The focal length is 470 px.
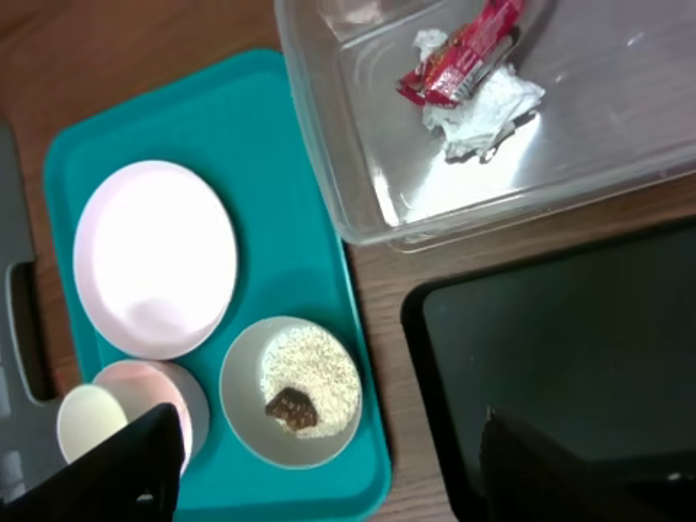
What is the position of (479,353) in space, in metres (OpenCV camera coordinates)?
(0.101, 0.071, 0.369)

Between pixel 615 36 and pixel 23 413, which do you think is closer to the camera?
pixel 615 36

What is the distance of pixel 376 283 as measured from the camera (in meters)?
0.40

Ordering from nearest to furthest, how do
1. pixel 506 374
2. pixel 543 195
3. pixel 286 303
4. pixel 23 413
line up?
pixel 543 195 → pixel 506 374 → pixel 286 303 → pixel 23 413

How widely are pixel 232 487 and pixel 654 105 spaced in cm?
46.6

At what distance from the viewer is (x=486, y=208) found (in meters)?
0.35

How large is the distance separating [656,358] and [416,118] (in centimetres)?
24.7

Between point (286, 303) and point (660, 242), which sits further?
point (286, 303)

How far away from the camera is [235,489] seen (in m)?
0.43

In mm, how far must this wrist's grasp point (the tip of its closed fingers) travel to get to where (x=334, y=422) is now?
303

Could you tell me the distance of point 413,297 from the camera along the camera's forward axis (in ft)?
1.23

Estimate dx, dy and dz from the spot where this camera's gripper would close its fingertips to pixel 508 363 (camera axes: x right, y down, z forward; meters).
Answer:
(0.126, 0.044, 0.268)

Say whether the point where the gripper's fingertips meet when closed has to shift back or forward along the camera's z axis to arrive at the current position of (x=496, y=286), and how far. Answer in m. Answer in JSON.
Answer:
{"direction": "forward", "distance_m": 0.269}

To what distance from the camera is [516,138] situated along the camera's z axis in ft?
1.17

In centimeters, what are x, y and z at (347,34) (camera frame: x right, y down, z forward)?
(-0.1, -18.4, 38.0)

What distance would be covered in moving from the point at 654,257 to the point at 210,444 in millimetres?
402

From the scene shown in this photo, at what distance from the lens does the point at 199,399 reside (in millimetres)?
422

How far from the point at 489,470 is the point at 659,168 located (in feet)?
1.04

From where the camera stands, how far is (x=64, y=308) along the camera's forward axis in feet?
1.63

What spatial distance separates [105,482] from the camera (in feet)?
0.21

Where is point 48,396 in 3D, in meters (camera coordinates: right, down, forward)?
(-0.329, 0.149, 0.501)

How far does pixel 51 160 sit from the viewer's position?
1.561 ft

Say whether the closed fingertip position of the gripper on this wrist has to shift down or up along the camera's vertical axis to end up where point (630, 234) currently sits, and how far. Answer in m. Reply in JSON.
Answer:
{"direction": "up", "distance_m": 0.053}

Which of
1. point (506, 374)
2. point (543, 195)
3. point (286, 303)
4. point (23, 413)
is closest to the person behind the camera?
point (543, 195)

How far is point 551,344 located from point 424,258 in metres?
0.11

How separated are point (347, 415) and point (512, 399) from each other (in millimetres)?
128
